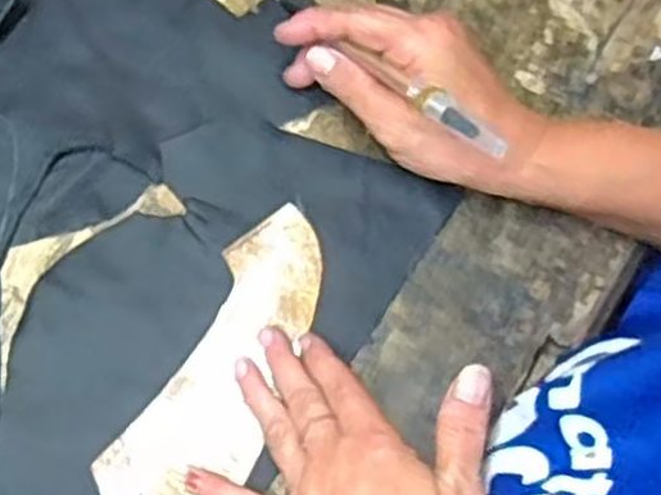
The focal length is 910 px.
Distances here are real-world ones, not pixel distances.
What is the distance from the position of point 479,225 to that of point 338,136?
83mm

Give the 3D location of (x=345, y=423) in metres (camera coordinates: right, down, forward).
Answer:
(0.006, 0.073, 0.381)

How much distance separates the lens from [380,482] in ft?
1.160

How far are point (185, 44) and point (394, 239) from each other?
149mm

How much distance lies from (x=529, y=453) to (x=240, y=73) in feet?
0.769

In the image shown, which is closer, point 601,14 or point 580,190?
point 580,190

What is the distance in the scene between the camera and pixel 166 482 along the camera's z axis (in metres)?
0.403

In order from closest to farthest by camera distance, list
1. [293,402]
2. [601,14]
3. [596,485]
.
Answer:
[596,485]
[293,402]
[601,14]

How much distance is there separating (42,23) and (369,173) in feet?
0.623

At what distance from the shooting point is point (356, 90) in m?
0.426

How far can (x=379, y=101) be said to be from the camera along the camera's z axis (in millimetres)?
422

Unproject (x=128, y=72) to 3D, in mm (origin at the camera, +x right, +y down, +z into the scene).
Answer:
(-105, -91, 464)

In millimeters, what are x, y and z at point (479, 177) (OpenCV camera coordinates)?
(66, -32, 427)

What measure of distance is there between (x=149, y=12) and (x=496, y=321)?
238 mm

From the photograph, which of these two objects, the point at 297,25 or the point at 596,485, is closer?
the point at 596,485

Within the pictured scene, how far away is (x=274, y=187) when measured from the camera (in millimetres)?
455

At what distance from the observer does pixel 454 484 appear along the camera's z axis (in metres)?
0.355

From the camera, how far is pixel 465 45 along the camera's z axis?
416mm

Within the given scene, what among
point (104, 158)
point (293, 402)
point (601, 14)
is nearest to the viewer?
point (293, 402)

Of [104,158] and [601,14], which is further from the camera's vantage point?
[601,14]

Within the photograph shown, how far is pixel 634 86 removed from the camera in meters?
0.492

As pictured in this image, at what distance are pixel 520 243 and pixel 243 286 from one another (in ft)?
0.449

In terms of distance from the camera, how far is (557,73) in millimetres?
491
